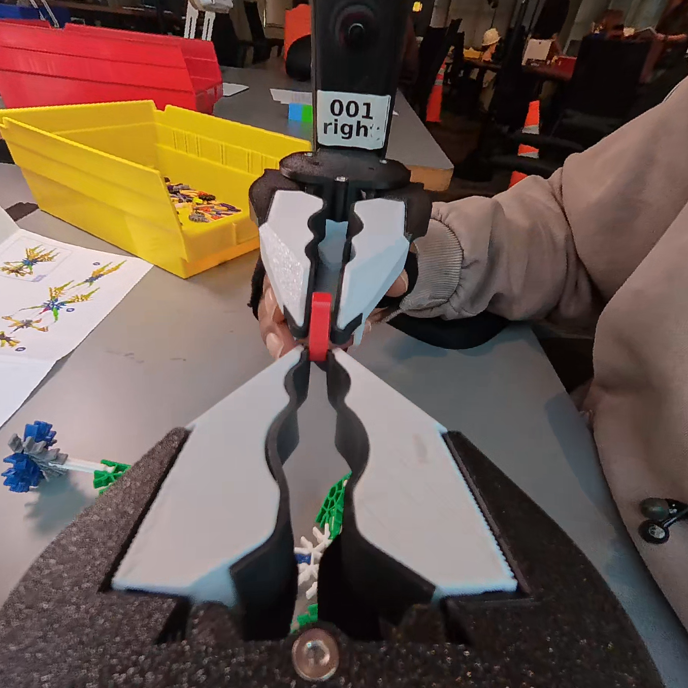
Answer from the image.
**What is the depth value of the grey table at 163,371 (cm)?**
Looks like 30.2 centimeters.

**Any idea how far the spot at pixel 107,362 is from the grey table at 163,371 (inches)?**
That's roughly 1.7 inches.

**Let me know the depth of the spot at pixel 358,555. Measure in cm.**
6.8 centimeters from the camera.

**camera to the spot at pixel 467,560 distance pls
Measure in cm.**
I'd estimate 6.5 centimeters.

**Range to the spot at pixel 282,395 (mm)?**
107 millimeters or so.

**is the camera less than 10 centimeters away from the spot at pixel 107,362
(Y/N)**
N.

